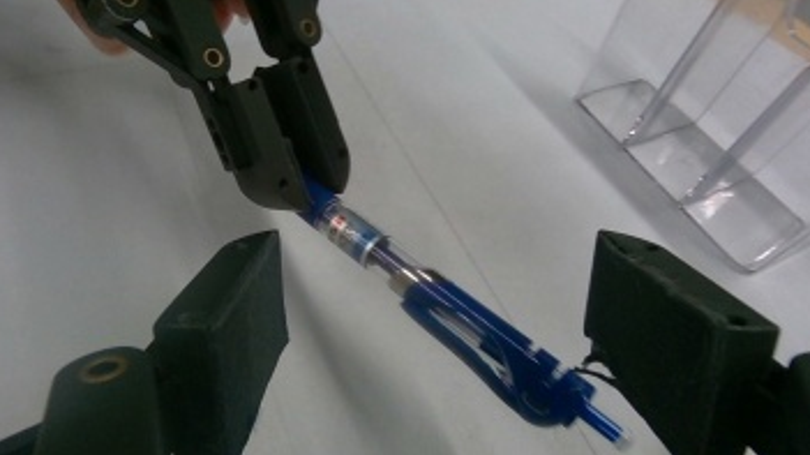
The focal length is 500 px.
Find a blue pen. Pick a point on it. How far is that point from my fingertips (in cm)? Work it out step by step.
Where the fingertips would meet: pixel (431, 266), depth ≈ 11.2 cm
Blue pen: pixel (543, 391), depth ≈ 11.4 cm
Forward = object depth − fingertip depth = 11.4 − 11.2 = 0.2 cm
Right of the fingertips ≈ 2.6 cm
Down from the fingertips ≈ 2.9 cm
Straight-line distance = √(forward² + right² + down²) = √(0.2² + 2.6² + 2.9²) = 3.9 cm
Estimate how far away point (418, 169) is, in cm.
23.5
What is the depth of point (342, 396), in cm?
17.0
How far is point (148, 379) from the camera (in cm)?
6.2
